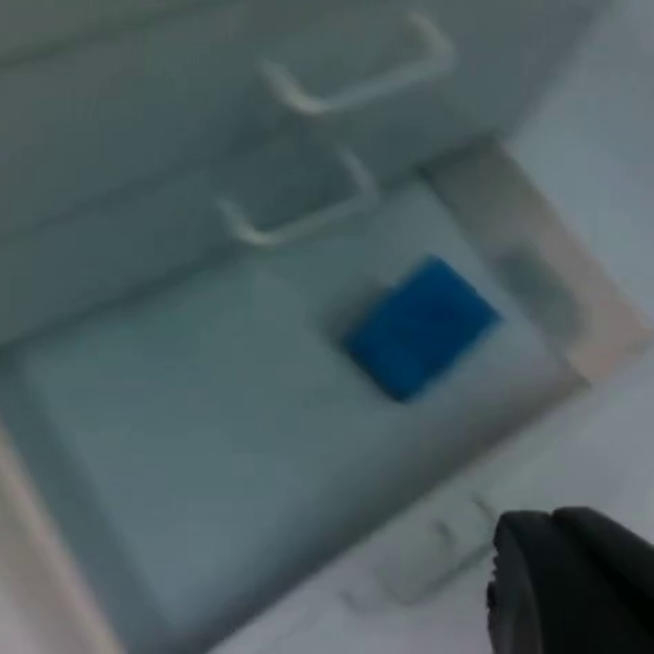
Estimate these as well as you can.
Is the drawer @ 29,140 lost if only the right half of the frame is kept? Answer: yes
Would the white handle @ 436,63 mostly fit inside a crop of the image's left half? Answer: no
